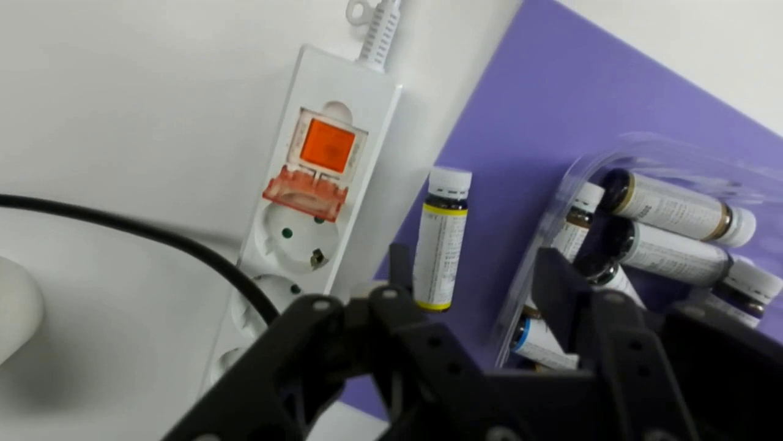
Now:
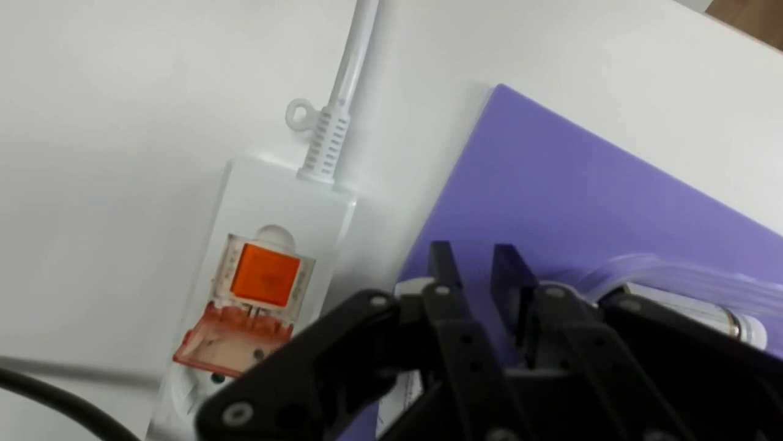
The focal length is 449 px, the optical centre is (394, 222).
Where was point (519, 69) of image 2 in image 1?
out of view
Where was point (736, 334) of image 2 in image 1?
[726, 224]
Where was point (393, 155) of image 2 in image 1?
[434, 53]
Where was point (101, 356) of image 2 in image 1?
[193, 216]
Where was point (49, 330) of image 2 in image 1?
[153, 193]
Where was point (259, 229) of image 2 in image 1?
[325, 105]
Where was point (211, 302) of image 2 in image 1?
[285, 166]
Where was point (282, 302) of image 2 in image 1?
[340, 169]
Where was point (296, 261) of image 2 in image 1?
[352, 135]
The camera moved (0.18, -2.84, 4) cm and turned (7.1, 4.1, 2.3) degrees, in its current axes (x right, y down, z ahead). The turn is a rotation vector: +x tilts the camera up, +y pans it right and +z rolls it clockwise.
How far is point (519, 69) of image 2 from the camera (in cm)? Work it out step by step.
Match in image 1: out of view, so can't triangulate
Estimated depth: about 20.1 cm
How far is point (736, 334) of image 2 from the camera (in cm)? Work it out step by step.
Match in image 1: (726, 224)
Lens distortion: small
With the camera's turn undone = (726, 224) rotated by (-7.1, -4.1, -2.3) degrees = (681, 266)
Parallax in y = 266 - 334 = -68 px
Pixels from centre = 266 - 222 = 44 px
Depth = (focal length * move down - pixels from centre * move ahead) / parallax = (449 * (-2.84) - 44 * 4) / (-68) = (-1275.16 - 176) / (-68) = -1451.16 / (-68) = 21.3 cm
